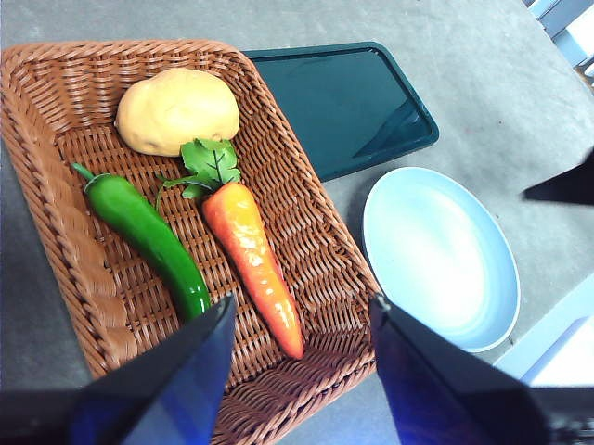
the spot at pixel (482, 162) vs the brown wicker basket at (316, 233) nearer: the brown wicker basket at (316, 233)
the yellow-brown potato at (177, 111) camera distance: 30 cm
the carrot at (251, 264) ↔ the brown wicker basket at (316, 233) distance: 6 cm
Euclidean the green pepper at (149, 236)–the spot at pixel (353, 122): 29 cm
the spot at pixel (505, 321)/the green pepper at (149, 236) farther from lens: the spot at pixel (505, 321)
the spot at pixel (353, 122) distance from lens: 48 cm
